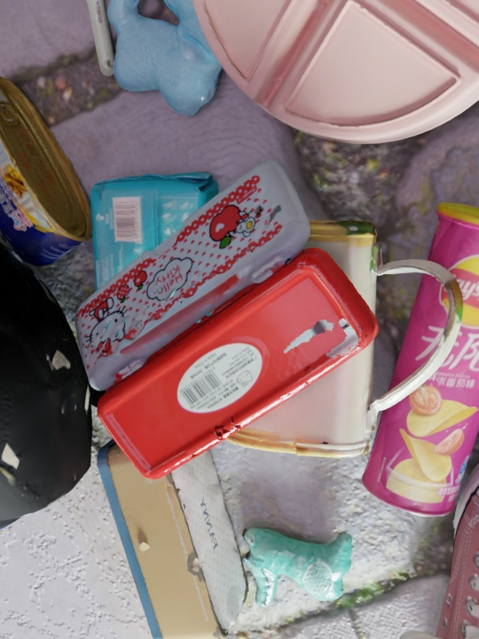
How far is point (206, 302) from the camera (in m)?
0.53
